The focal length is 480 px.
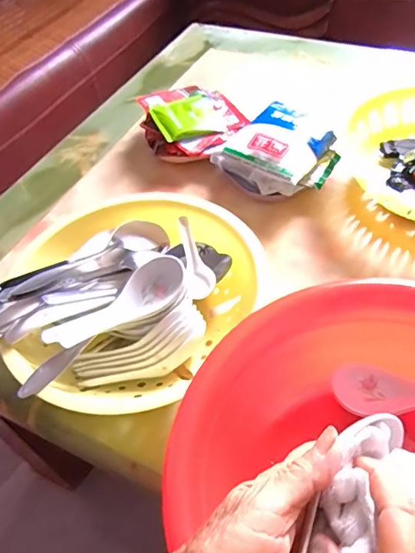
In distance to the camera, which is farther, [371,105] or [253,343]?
[371,105]

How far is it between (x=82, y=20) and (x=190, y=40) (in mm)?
454

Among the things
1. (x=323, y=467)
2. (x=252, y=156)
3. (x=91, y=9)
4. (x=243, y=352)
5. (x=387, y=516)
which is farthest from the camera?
(x=91, y=9)

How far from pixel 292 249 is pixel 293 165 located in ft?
0.325

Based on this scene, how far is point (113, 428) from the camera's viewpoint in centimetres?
44.2

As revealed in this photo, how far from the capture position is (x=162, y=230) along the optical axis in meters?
0.532

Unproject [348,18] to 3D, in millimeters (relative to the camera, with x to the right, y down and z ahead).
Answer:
(358, -656, 1219)

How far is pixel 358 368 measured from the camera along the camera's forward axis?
0.436 metres

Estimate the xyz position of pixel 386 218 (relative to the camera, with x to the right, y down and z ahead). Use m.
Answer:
(0.213, -0.069, 0.572)

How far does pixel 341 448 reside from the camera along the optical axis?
0.249 metres

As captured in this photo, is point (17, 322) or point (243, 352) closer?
point (243, 352)

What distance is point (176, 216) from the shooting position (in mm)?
534

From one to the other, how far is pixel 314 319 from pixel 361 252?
179 mm

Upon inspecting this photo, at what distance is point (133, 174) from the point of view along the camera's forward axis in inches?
26.81

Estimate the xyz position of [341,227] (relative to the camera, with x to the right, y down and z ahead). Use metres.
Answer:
(0.157, -0.057, 0.563)

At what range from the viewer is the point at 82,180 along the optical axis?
0.681 m

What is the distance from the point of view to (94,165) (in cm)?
69.9

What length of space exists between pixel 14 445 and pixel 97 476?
0.532 ft

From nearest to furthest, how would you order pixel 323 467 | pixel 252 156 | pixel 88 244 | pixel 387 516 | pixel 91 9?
1. pixel 387 516
2. pixel 323 467
3. pixel 88 244
4. pixel 252 156
5. pixel 91 9

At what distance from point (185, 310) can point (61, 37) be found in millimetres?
984

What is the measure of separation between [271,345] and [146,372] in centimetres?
12.4

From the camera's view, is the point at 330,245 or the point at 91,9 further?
the point at 91,9

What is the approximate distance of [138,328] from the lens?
45.0 cm
